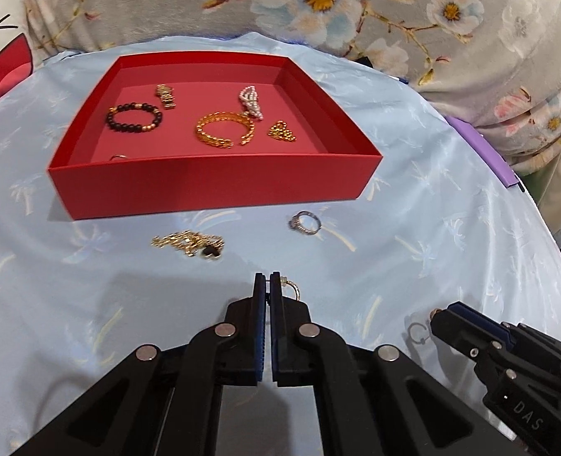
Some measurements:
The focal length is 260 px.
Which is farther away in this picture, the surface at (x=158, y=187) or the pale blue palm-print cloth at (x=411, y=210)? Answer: pale blue palm-print cloth at (x=411, y=210)
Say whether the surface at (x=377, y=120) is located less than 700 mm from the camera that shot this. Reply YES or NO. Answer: YES.
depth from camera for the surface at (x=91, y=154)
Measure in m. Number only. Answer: 0.175
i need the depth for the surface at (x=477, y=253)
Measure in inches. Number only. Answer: 8.8
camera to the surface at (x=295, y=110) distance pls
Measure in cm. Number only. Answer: 29.9
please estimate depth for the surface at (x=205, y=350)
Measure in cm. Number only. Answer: 6.8
